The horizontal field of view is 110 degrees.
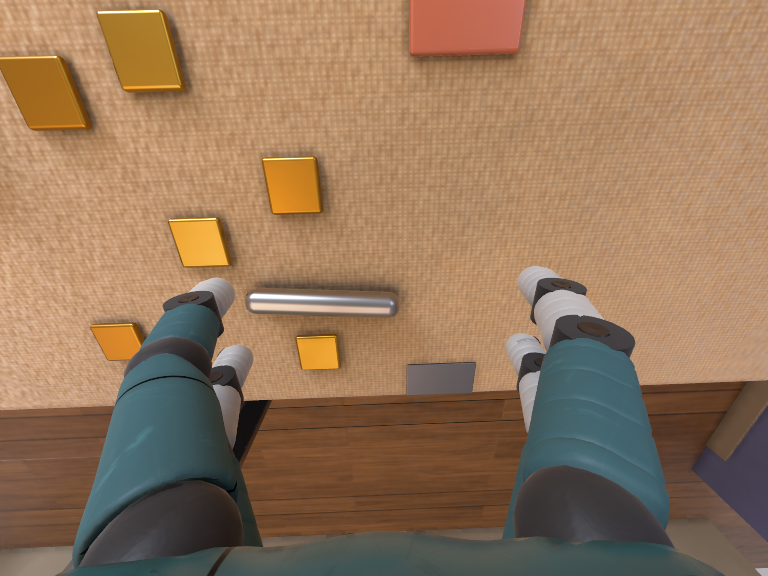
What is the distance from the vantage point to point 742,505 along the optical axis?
129.2 centimetres

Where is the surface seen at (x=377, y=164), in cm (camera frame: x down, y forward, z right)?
(-9.1, 19.8, -0.5)

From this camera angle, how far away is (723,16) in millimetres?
169

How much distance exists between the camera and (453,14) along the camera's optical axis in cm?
16.2

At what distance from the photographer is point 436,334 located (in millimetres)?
258

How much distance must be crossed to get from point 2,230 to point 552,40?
422 mm

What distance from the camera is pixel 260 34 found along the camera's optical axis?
0.549 feet

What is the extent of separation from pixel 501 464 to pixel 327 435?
0.947 meters

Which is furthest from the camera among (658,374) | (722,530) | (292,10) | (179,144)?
(722,530)

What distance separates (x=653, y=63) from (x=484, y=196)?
13.0cm

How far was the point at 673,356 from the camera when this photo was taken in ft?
0.905

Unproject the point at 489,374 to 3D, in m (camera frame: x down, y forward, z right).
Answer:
(0.090, 0.280, 0.109)

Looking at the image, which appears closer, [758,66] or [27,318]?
[758,66]

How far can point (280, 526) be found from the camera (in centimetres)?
163.8

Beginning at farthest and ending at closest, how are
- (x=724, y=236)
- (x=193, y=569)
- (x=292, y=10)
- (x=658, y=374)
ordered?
(x=658, y=374) > (x=724, y=236) > (x=292, y=10) > (x=193, y=569)

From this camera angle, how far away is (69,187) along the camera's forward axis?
0.654 feet

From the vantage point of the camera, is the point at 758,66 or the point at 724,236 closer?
the point at 758,66

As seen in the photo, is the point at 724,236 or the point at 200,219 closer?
the point at 200,219

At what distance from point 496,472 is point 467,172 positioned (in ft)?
5.821

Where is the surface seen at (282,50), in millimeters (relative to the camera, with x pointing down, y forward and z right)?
(-150, 171, -64)

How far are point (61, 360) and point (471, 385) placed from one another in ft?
1.327

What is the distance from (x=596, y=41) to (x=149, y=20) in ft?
0.901

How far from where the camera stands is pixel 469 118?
18.8 cm
